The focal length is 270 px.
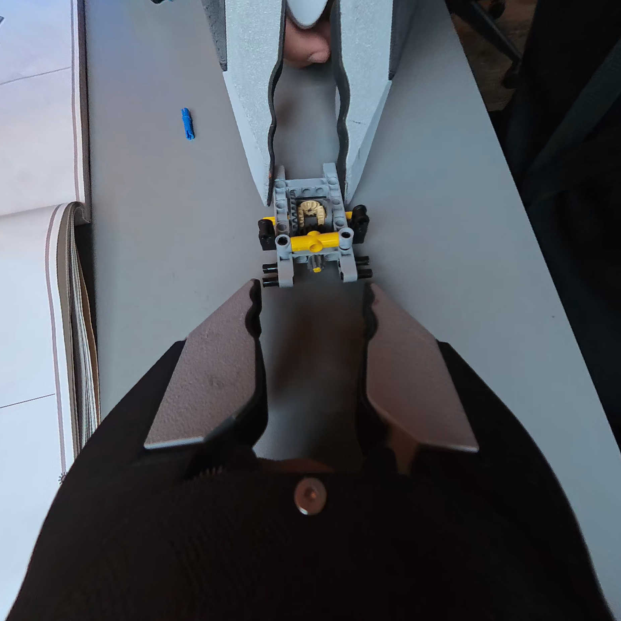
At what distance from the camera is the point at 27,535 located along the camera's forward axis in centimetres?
13.0

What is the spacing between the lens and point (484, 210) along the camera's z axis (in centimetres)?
16.6

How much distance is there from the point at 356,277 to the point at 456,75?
18.4cm

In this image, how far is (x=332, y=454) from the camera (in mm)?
136

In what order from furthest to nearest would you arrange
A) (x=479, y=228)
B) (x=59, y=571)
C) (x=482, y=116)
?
(x=482, y=116)
(x=479, y=228)
(x=59, y=571)

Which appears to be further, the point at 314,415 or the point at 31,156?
the point at 31,156

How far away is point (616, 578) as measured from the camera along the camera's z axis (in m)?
0.117

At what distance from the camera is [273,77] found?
5.17 inches

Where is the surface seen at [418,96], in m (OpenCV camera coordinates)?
(0.077, -0.153, 0.191)

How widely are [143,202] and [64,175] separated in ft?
0.193

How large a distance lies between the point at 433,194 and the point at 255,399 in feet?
0.548

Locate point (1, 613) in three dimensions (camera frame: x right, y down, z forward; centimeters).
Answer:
(-13.8, 13.6, 12.4)

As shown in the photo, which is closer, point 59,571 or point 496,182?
point 59,571

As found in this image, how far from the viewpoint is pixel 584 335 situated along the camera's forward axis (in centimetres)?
17.3

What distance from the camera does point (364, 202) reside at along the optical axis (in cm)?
17.2

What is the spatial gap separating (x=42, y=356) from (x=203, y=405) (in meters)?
0.139

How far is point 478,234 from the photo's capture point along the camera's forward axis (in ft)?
0.532

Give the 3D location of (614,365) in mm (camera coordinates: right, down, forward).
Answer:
(191, 35, 167)

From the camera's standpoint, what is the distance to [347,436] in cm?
13.8

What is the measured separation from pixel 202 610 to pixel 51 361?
0.541ft

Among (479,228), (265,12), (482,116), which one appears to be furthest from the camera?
(482,116)

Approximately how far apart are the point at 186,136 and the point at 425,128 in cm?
16.6

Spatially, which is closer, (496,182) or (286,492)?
(286,492)
